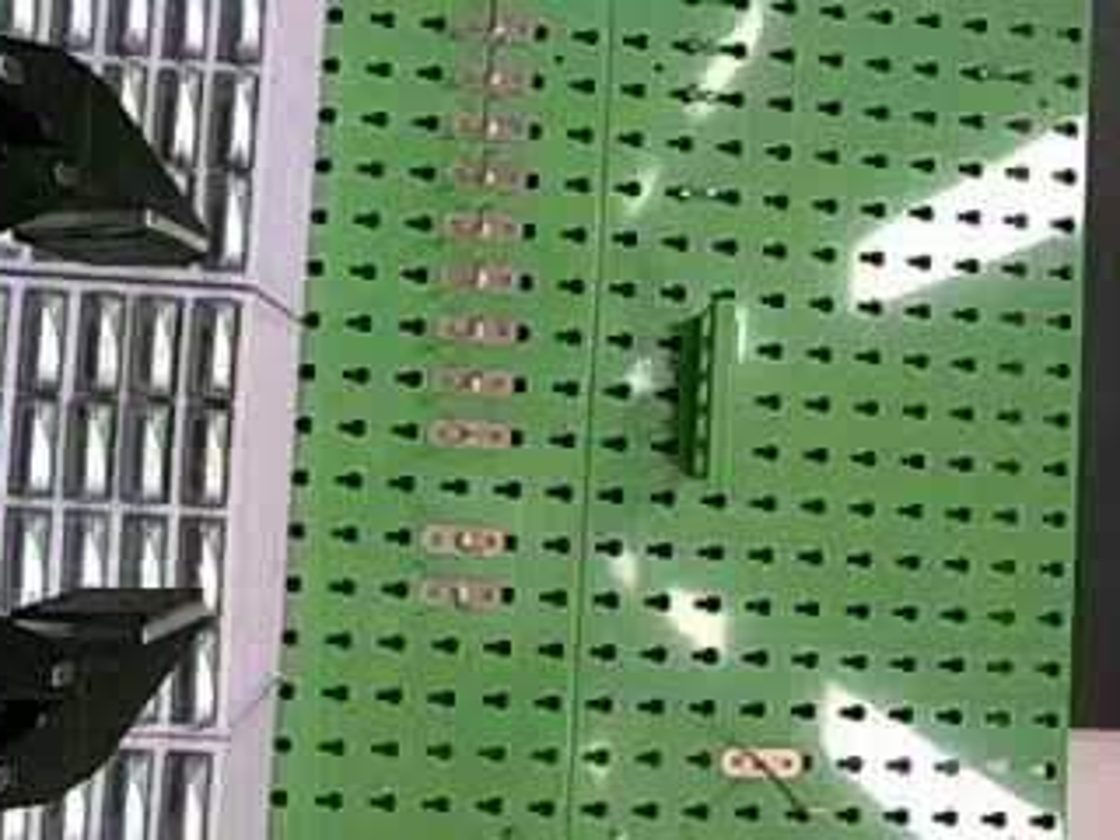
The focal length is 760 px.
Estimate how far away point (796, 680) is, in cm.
73.6
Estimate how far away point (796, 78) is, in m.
0.755
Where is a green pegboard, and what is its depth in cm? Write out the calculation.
Location: (775, 498)
Edge pixels: (304, 409), (1071, 427)
Size in pixels = sqrt((1071 - 304)**2 + (427 - 409)**2) = 767 px
True size ~ 76.3 cm
Depth = focal length * true size / size in pixels = 760 * 76.3 / 767 = 75.6 cm
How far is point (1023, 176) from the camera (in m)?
0.773
